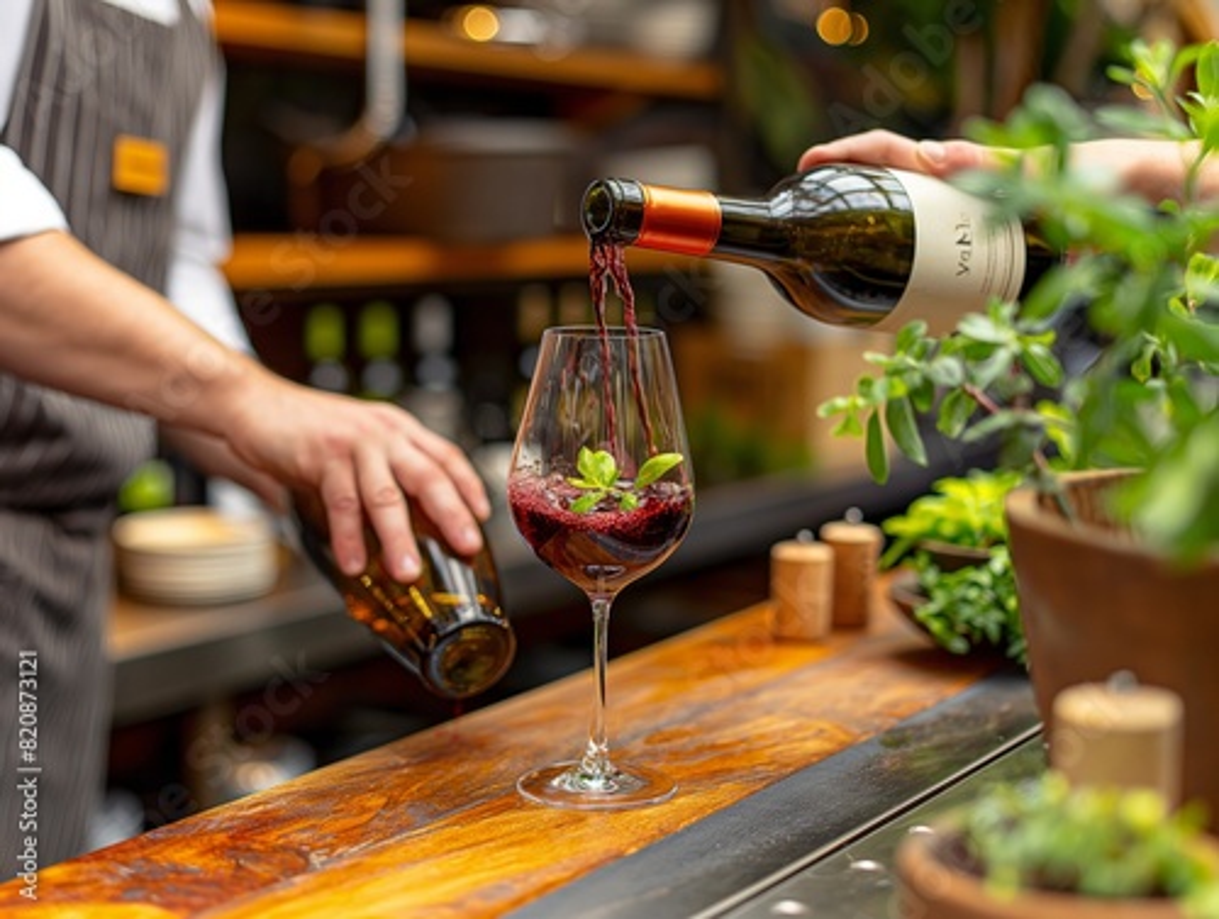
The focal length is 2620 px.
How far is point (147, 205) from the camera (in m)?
1.772
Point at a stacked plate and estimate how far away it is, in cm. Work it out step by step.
Pixel: (196, 557)
Endpoints: (115, 549), (276, 559)
Apparent span = √((276 − 115)² + (559 − 549)²) = 161 px
True span ≈ 13.6 cm
Depth = focal length × true span ÷ apparent span = 2620 × 13.6 ÷ 161 = 221.3 cm
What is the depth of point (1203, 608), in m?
0.948
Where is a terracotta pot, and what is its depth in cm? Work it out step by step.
Pixel: (978, 903)
Endpoints: (898, 878), (1181, 917)
Apparent span = √((1181 − 898)² + (917 − 878)²) = 286 px
True span ≈ 9.5 cm
Depth = focal length × true span ÷ apparent span = 2620 × 9.5 ÷ 286 = 87.0 cm
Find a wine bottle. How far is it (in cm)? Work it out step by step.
Pixel: (842, 240)
Endpoints: (583, 210), (1051, 264)
Apparent span = √((1051 − 583)² + (264 − 210)²) = 471 px
True span ≈ 23.4 cm
Depth = focal length × true span ÷ apparent span = 2620 × 23.4 ÷ 471 = 130.2 cm
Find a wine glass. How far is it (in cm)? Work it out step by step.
Pixel: (600, 508)
Endpoints: (596, 805), (610, 327)
Apparent span = √((610 − 596)² + (805 − 327)²) = 478 px
True span ≈ 22.0 cm
Depth = focal length × true span ÷ apparent span = 2620 × 22.0 ÷ 478 = 120.6 cm
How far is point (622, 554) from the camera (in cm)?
121.6
